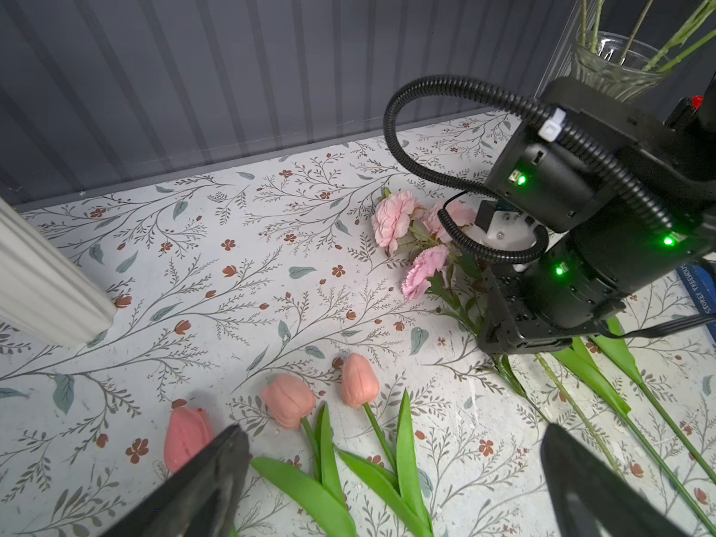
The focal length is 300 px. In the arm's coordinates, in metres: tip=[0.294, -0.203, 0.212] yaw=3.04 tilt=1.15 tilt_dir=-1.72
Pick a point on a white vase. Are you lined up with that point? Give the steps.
White vase: pixel (65, 314)
Where the gripper would land if it went straight down: (369, 494)
Error right in the image ≈ -0.273 m
Error up in the image ≈ 0.116 m
Image right, in the arm's axes = (cos(yaw), sin(yaw)) = (cos(3.04), sin(3.04)) = (-0.995, 0.101)
Image up, in the arm's axes = (-sin(yaw), cos(yaw)) = (-0.101, -0.995)
Move = error right × image right + error up × image up = -0.273 × (-0.995, 0.101) + 0.116 × (-0.101, -0.995) = (0.260, -0.143) m
New position = tip + move = (0.294, -0.203) + (0.260, -0.143) = (0.554, -0.346) m
Distance to move = √(0.260² + (-0.143)²) = 0.297 m
Lined up (within 0.02 m)? 0.297 ≥ 0.02, so no
